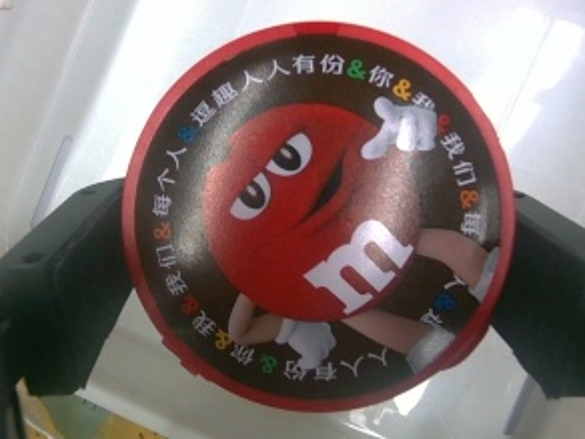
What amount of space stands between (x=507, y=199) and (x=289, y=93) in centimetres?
3.9

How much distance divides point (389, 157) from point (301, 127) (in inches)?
0.60

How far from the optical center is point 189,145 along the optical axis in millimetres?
72

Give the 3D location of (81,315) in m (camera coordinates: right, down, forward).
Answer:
(-0.035, 0.016, 0.069)

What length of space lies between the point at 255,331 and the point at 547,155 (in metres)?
0.122

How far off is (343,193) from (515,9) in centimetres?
11.7

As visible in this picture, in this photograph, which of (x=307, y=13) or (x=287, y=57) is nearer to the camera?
(x=287, y=57)

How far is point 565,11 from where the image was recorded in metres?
0.145

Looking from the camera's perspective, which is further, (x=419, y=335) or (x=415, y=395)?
(x=415, y=395)

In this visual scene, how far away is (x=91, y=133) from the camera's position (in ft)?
0.486

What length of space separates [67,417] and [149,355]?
0.030 meters

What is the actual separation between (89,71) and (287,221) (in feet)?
0.376

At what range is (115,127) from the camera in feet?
0.485

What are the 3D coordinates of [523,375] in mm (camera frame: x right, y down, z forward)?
(77, 52, 149)

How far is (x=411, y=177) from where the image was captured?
7.2 centimetres

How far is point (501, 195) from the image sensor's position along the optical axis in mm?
71

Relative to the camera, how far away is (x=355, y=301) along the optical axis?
0.073 meters

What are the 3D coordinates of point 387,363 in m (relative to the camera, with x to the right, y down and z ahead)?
(0.015, 0.024, 0.072)

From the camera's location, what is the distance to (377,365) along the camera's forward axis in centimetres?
7.2

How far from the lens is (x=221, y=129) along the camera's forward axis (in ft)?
0.235

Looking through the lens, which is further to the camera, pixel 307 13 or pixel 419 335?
pixel 307 13
